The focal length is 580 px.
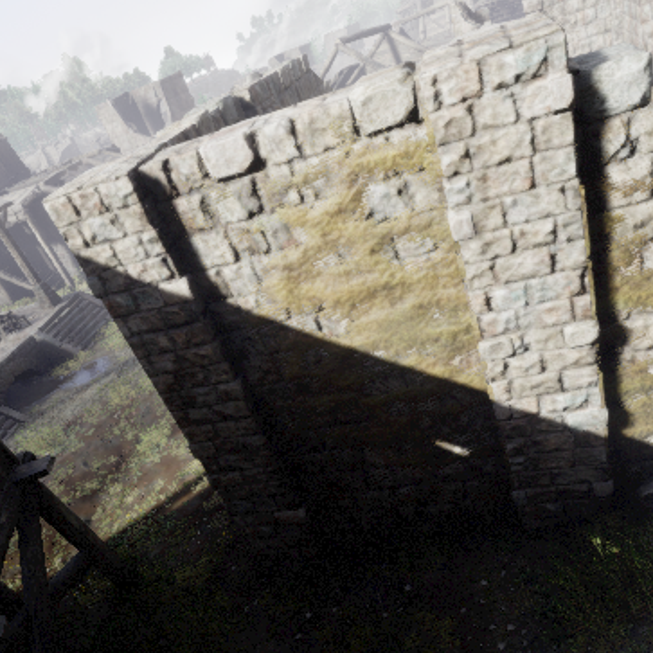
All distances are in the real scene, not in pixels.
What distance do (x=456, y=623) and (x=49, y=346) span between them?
2207cm

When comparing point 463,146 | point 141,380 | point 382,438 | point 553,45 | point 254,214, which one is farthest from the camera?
point 141,380

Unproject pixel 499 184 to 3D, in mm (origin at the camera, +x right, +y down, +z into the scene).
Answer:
(1772, -1427, 6077)

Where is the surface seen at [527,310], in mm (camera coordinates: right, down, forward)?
(2341, -162, 6731)

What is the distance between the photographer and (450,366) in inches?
300

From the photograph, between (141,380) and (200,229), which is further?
(141,380)

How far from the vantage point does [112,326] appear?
26290 mm

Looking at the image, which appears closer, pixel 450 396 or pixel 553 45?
pixel 553 45

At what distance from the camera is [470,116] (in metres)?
5.81

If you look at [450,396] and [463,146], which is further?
[450,396]

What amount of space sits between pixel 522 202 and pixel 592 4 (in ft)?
65.9

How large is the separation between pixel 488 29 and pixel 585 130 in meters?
1.63

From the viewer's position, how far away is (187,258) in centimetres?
757

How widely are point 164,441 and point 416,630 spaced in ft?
37.4

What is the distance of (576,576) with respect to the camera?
713cm

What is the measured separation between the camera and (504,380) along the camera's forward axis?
7.26 metres

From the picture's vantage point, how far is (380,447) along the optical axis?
8.58 m

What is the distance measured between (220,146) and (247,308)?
6.85 feet

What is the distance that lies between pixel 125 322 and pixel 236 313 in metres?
1.55

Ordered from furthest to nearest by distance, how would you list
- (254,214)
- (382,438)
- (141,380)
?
(141,380) > (382,438) > (254,214)

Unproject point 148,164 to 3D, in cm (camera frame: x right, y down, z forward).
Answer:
(-210, -188, 705)

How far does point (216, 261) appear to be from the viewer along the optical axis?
7.51m

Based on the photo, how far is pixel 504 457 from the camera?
7.91 m
